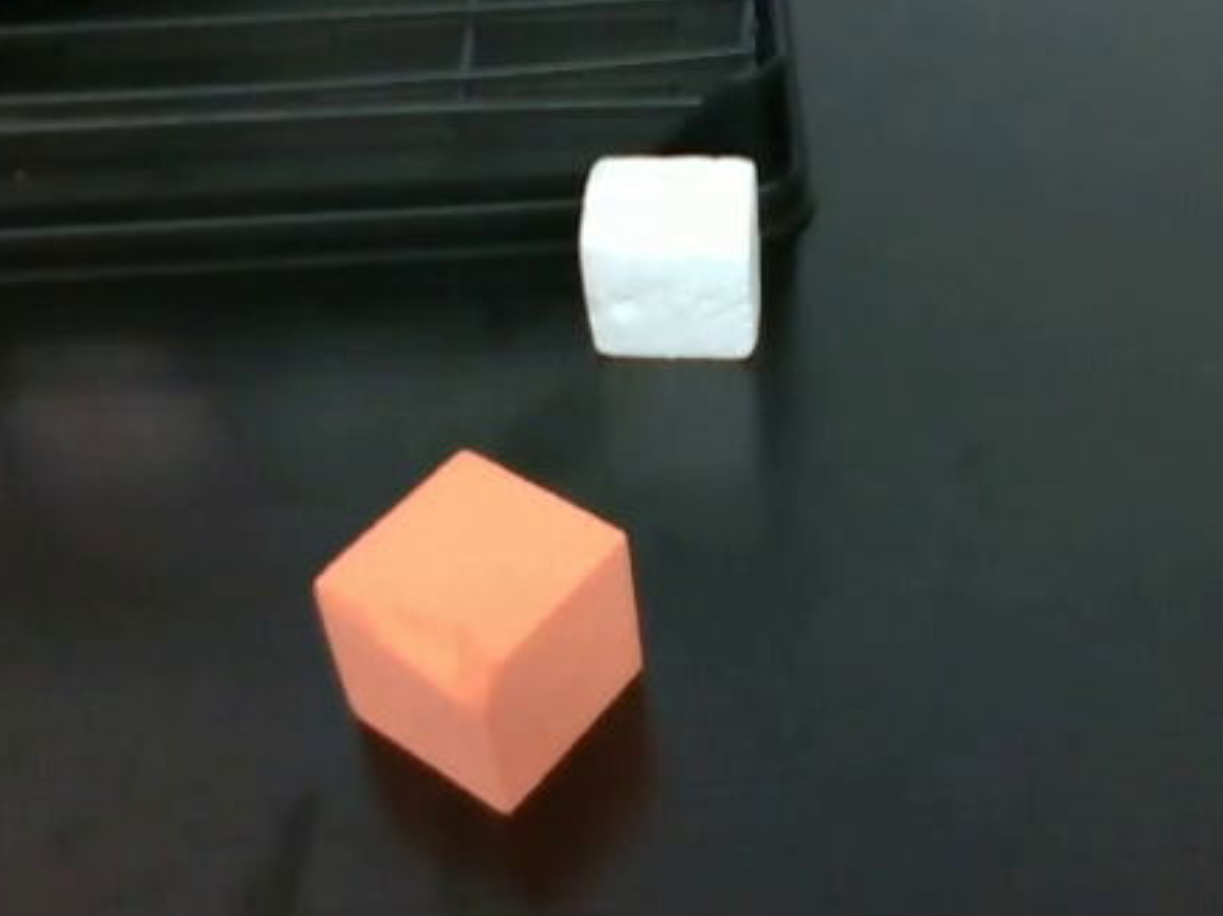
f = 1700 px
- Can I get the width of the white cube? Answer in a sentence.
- From the image, the width of the white cube is estimated at 3.8 centimeters.
